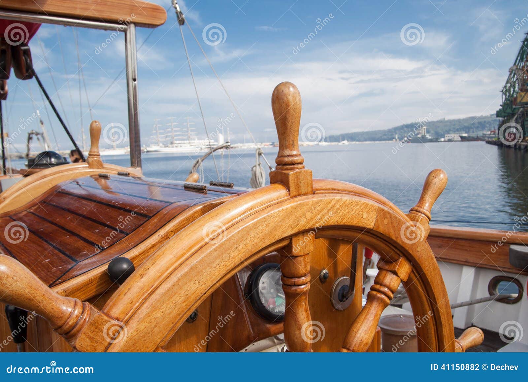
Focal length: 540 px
the gauge with round face distance to camera - 44.3 inches
the gauge with round face len - 4.7 inches
